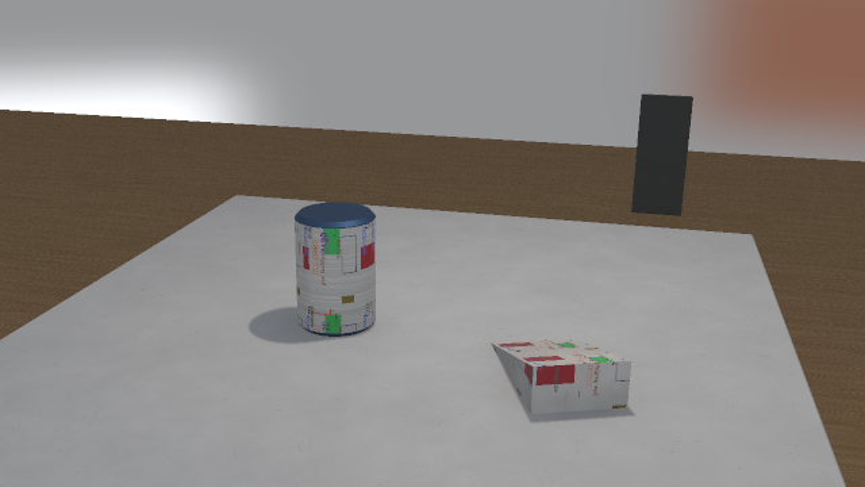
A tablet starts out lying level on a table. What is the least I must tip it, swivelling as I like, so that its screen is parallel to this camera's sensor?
72°

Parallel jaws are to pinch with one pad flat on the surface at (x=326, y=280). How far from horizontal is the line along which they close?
0°

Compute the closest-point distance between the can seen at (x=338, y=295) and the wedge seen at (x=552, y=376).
113 mm

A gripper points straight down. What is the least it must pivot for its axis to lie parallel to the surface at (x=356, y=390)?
90°

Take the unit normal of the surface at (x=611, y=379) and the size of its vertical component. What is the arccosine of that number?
90°

